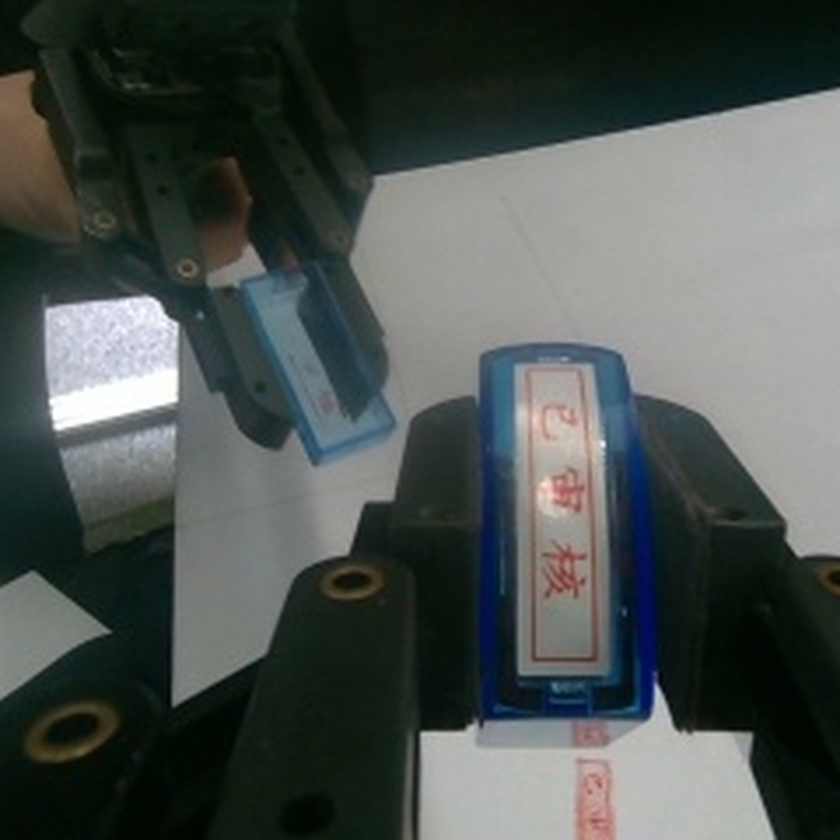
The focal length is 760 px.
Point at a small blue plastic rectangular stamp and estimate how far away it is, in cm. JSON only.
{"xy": [565, 516], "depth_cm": 8.8}
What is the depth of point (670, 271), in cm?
41.4
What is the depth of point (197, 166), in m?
0.227
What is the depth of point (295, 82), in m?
0.220
